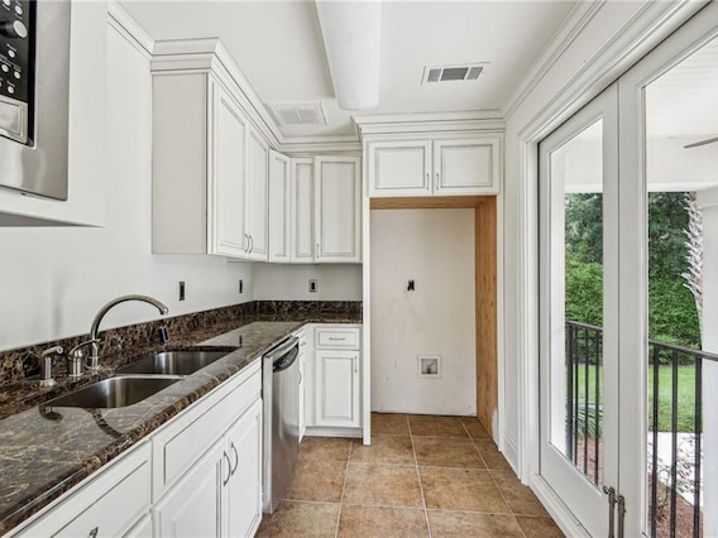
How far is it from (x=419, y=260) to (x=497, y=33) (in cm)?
204

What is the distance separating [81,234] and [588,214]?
7.65ft

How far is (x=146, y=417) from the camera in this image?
89 cm

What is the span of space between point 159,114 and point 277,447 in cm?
193

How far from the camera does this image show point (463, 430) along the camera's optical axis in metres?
3.21

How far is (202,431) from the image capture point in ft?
3.88

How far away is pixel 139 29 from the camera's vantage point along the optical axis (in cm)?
179

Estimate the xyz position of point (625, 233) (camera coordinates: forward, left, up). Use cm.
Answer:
(154, -108, 15)

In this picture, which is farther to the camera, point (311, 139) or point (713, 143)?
point (311, 139)

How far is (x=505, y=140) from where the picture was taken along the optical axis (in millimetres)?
2819

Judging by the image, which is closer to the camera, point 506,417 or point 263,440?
point 263,440

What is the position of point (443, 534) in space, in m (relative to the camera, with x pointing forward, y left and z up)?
(1.89, -0.43, -1.36)

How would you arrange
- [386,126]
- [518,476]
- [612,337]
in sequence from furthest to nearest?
[386,126] > [518,476] > [612,337]

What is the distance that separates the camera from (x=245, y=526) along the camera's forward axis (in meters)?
1.56

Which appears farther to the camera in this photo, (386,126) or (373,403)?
(373,403)

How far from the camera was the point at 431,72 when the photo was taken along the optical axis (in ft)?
7.41

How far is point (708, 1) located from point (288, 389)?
233 cm

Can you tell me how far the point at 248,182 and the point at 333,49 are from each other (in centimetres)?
106

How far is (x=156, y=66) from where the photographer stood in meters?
1.95

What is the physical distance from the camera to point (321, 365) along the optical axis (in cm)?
293

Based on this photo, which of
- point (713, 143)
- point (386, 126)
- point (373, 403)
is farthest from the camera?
point (373, 403)

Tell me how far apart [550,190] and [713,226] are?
3.52 feet

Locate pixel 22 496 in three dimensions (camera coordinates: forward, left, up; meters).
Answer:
(0.55, 0.53, -0.36)
